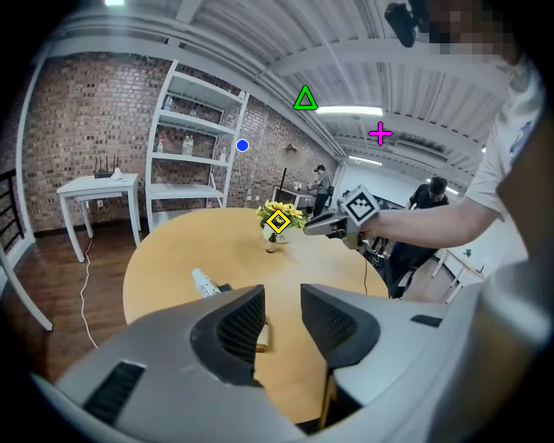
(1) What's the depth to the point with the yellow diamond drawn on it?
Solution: 0.51 m.
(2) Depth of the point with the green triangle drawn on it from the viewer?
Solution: 2.41 m.
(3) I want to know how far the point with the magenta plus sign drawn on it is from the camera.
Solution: 2.73 m.
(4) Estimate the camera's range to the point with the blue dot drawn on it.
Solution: 2.25 m.
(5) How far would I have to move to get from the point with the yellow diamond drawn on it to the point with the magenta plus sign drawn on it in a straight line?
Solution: 4.28 m.
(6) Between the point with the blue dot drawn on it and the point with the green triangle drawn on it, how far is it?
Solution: 2.00 m.
